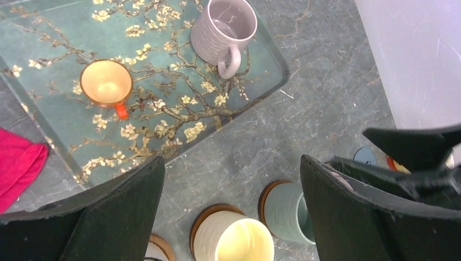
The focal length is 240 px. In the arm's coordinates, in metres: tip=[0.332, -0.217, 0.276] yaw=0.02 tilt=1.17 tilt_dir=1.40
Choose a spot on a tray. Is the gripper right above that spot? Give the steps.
Tray: at (60, 35)
Going straight down, the gripper lands at: (167, 179)
Error right in the picture ~ -0.174 m
Error up in the picture ~ 0.212 m
Picture right, in the arm's axes = (cos(yaw), sin(yaw)) = (cos(0.02), sin(0.02)) = (1.000, 0.020)
Picture up, in the arm's axes = (-sin(yaw), cos(yaw)) = (-0.020, 1.000)
Move = error right * picture right + error up * picture up = -0.174 * (1.000, 0.020) + 0.212 * (-0.020, 1.000) = (-0.178, 0.209) m
New position = tip + move = (0.332, -0.217) + (-0.178, 0.209) = (0.154, -0.008) m
Distance to move = sqrt((-0.178)**2 + 0.209**2) = 0.275 m
Lined up (within 0.02 m)? 0.275 >= 0.02, so no
